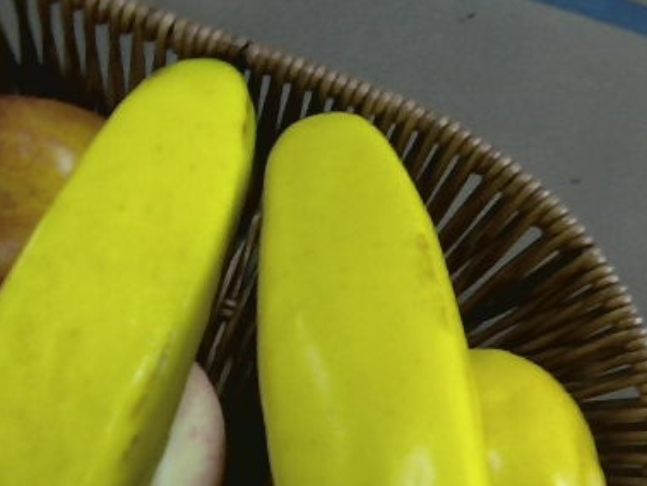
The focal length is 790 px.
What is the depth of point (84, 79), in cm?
22.7
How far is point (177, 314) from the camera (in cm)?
15.0
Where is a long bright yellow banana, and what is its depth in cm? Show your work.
Location: (372, 409)
Endpoints: (269, 445), (478, 408)
Size in the image = √((478 - 269)² + (445 - 408)²) = 212 px
Physical size ≈ 3.7 cm
Distance from the camera = focal length · physical size / size in the image = 790 · 3.7 / 212 = 13.8 cm
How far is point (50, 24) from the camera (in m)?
0.22
